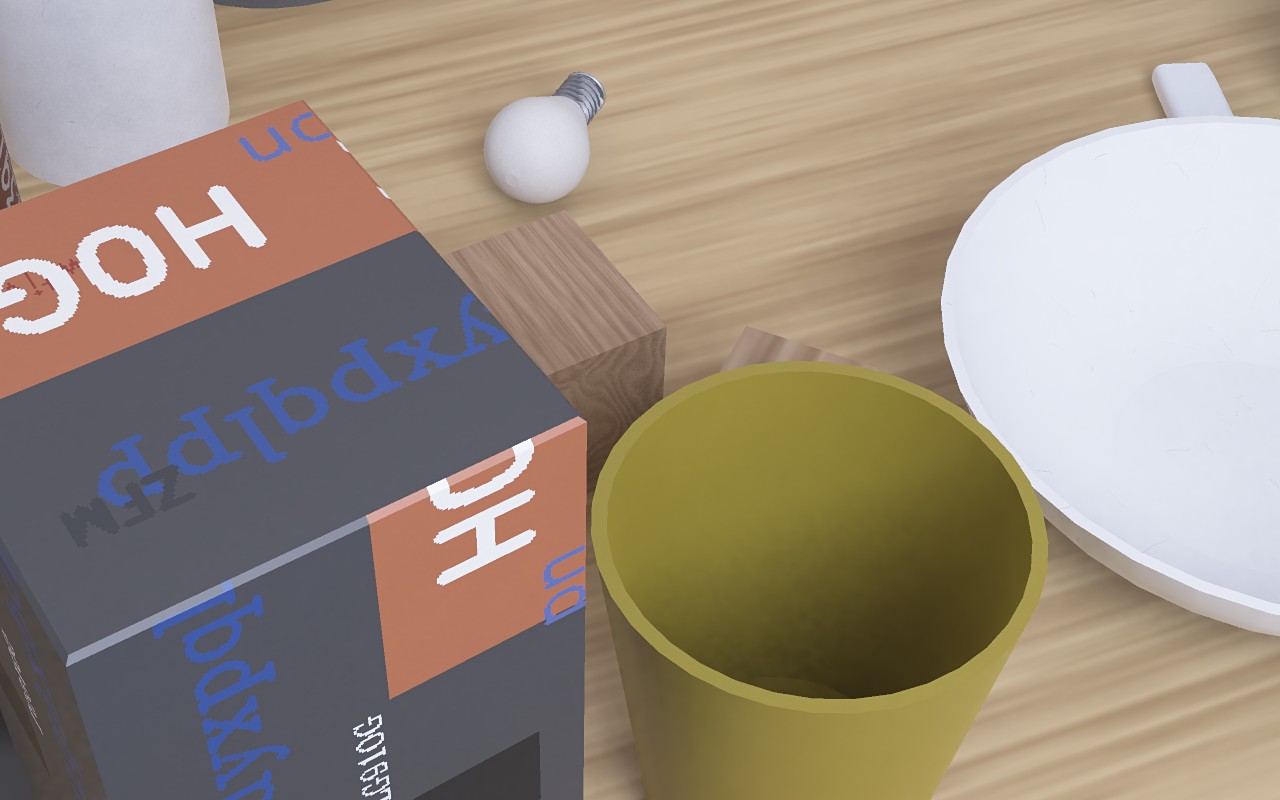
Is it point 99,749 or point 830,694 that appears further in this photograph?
point 830,694

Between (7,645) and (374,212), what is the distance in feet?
0.259

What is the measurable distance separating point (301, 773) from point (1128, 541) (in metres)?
0.278

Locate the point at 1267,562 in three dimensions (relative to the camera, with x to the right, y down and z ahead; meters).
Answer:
(0.155, 0.040, 0.480)

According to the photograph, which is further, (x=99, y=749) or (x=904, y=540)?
(x=904, y=540)

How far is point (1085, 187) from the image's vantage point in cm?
52.6

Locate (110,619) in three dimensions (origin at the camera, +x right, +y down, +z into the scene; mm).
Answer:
(-60, 25, 221)

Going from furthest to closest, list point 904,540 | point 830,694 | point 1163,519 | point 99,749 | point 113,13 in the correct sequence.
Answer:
point 113,13
point 1163,519
point 830,694
point 904,540
point 99,749

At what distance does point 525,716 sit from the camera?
28.2 cm

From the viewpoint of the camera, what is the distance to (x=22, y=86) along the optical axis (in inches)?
21.57

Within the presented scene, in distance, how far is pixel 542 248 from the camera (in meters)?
0.486

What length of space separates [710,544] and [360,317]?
0.178m

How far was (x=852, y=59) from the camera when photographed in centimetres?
62.5

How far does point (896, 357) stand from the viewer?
53.2 centimetres

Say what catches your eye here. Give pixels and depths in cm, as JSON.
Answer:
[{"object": "bulb", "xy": [544, 141], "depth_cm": 55.0}]

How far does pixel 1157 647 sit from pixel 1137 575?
4.4 cm

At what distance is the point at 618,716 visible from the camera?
449 mm

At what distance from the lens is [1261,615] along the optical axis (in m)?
0.417
